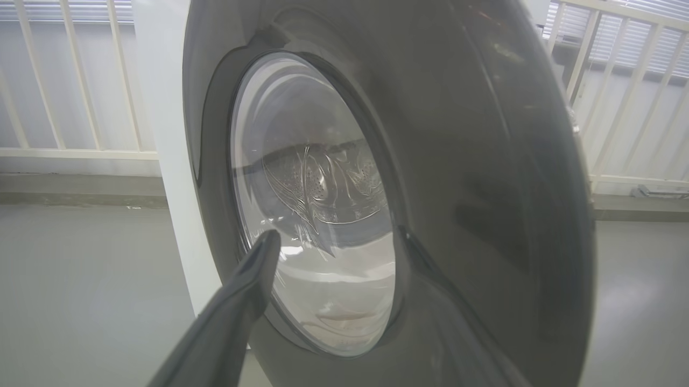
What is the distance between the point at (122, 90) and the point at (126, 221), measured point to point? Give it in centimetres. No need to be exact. My estimate is 60 cm.
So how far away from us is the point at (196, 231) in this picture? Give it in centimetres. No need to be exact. Maybe 48 cm.
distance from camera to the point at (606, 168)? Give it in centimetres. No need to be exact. It's 150 cm away.
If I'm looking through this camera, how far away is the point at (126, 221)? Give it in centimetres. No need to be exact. Depth: 119 cm.
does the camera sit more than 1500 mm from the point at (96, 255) No
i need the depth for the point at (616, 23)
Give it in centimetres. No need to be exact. Estimated at 115 cm.
